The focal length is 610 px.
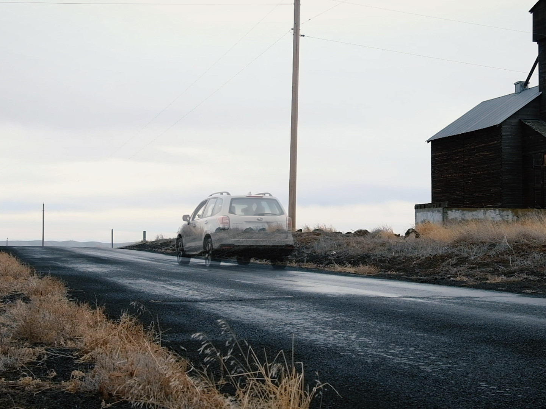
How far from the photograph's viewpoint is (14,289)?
31.0ft

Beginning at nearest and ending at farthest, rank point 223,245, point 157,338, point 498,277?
point 157,338
point 498,277
point 223,245

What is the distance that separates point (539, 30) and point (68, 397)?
37.8 m

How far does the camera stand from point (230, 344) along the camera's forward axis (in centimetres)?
544

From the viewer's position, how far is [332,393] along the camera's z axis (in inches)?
152

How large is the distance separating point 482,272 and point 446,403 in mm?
11373

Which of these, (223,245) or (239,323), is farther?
(223,245)

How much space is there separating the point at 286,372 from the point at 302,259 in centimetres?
1610

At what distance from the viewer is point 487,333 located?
6.08 meters

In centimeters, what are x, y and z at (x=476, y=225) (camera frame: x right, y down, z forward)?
(708, 74, 2111)

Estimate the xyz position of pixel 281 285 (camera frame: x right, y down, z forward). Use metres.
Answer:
(0.15, 1.48, 11.05)

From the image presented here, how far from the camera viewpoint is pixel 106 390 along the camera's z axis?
3709 millimetres

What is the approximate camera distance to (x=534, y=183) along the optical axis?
3540 centimetres

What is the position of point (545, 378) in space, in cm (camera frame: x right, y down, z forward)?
(192, 123, 426)

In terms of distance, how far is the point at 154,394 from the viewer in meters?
3.55

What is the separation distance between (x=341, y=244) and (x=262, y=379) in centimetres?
1816

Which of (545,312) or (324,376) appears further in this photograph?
(545,312)

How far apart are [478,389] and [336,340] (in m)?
1.83

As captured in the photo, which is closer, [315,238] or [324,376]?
[324,376]

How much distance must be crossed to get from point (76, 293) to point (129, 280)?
2459 mm

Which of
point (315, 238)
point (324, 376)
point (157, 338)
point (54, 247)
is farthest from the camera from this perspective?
point (54, 247)

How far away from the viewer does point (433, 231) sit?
23801mm

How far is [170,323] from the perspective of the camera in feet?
21.6
